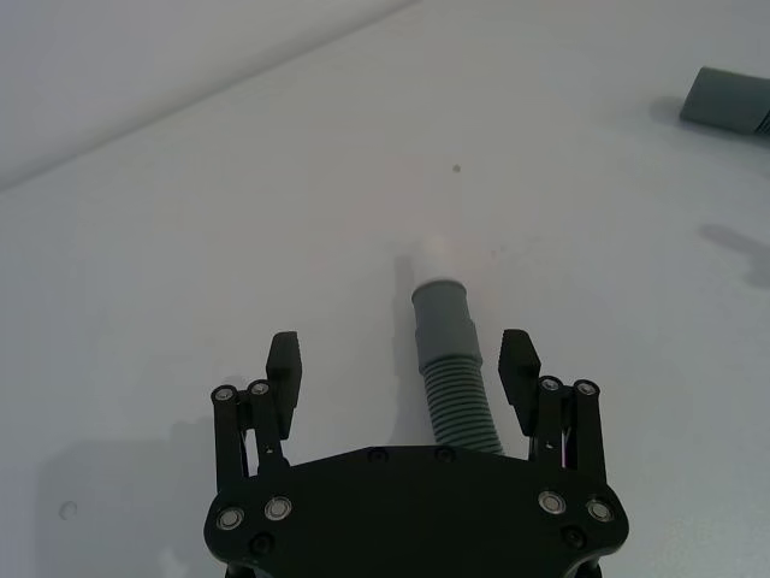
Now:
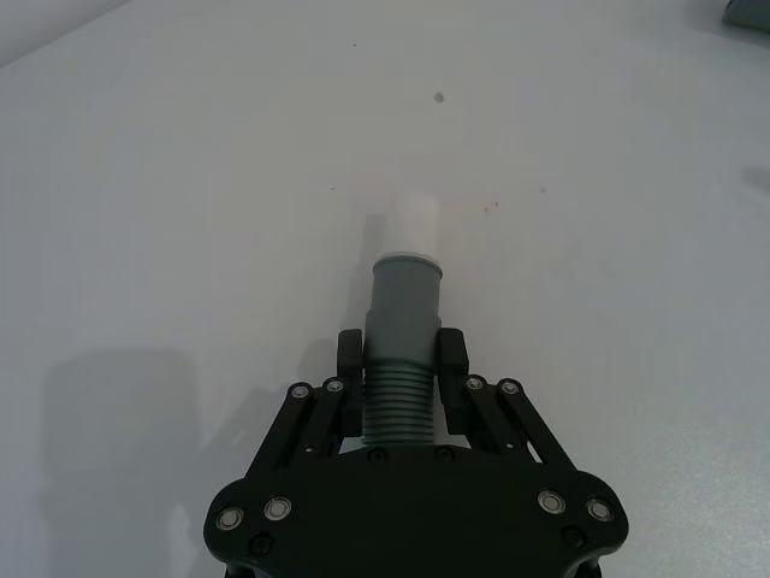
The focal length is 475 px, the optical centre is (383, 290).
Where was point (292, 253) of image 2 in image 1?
[339, 286]
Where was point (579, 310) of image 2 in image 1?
[570, 331]
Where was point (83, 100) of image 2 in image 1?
[174, 169]
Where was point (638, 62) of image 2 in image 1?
[615, 146]
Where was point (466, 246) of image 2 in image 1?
[479, 282]
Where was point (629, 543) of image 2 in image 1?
hidden
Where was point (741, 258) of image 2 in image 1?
[702, 294]
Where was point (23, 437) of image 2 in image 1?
[120, 422]
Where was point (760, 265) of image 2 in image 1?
[718, 299]
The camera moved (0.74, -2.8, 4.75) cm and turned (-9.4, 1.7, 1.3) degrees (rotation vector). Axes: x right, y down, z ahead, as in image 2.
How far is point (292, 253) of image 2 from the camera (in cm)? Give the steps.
Same point in image 1: (339, 286)
Lens distortion: small
With the camera's turn undone = (339, 286) rotated by (9.4, -1.7, -1.3) degrees = (323, 208)
Disparity in y = 208 - 253 = -45 px
Pixels from centre = 208 - 290 = -82 px
Depth = (focal length * move down - pixels from centre * move ahead) / disparity = (475 * (-2.8) - (-82) * 4.75) / (-45) = (-1330 - (-389.5)) / (-45) = -940.5 / (-45) = 20.9 cm
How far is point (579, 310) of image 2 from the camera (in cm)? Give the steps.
Same point in image 1: (570, 331)
Lens distortion: small
With the camera's turn undone = (570, 331) rotated by (9.4, -1.7, -1.3) degrees = (554, 249)
Disparity in y = 249 - 310 = -61 px
Pixels from centre = 249 - 290 = -41 px
Depth = (focal length * move down - pixels from centre * move ahead) / disparity = (475 * (-2.8) - (-41) * 4.75) / (-61) = (-1330 - (-194.75)) / (-61) = -1135.25 / (-61) = 18.6 cm
